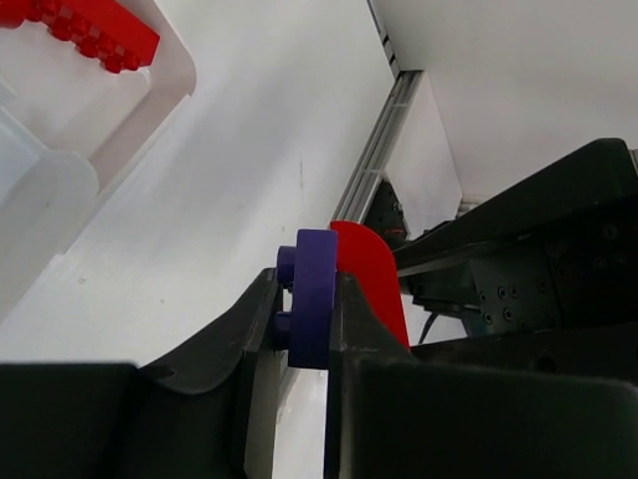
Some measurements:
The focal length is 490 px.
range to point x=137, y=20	0.26 meters
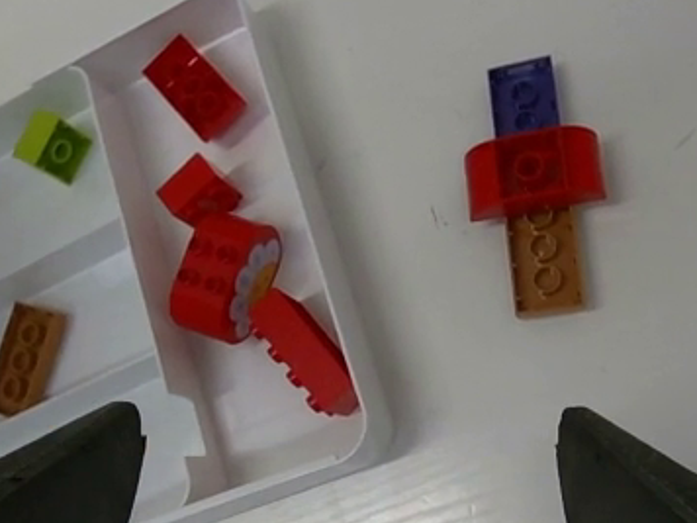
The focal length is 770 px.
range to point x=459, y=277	0.38 meters
